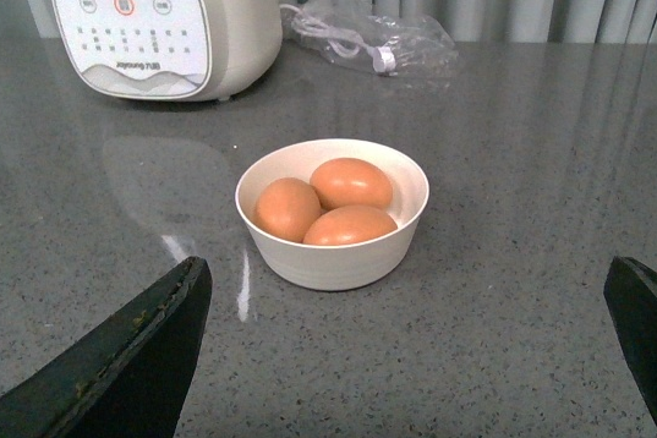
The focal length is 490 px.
> Figure out whether the white bowl at (311, 266) lies left or right of the hand. Reply in plain English.
Pretty sure it's left.
> What lateral correction lines the TCP up with the egg at (286, 204)? Reply in plain English.
Estimate: 5.3 cm to the left.
> Give the along-axis distance from the fingertip plane to the white bowl at (311, 266). Reply in plain English.
It's 12.6 cm.
> Along the gripper's pointing direction, would the egg at (286, 204) lie beyond a 10 cm advance?
yes
